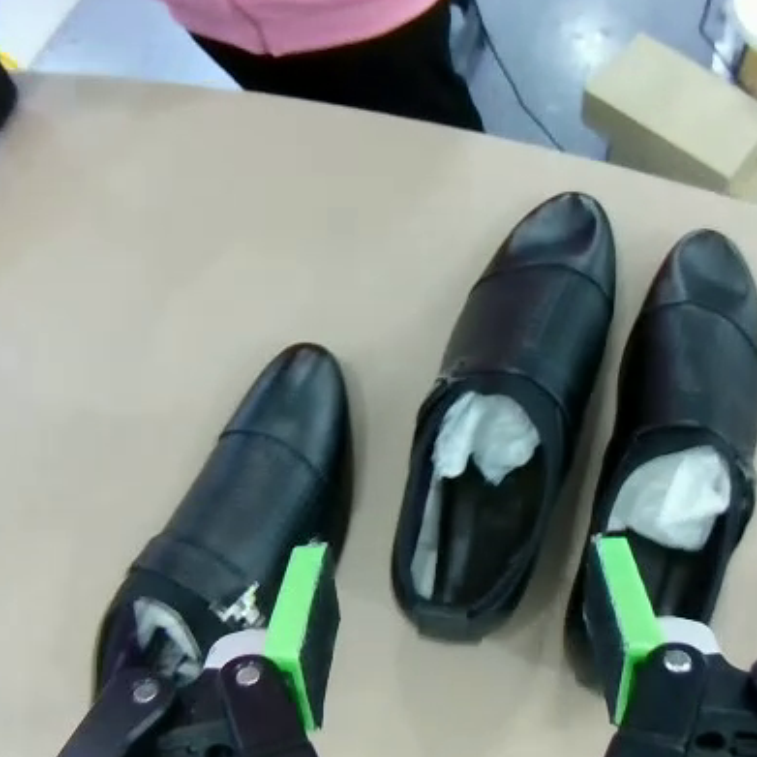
**Question:** Any idea how wide the black shoe at (x=521, y=357) is?
**Answer:** Approximately 7.2 cm

**Question:** Tell me the distance between the camera and the black shoe at (x=521, y=357).
**Answer:** Approximately 34.1 cm

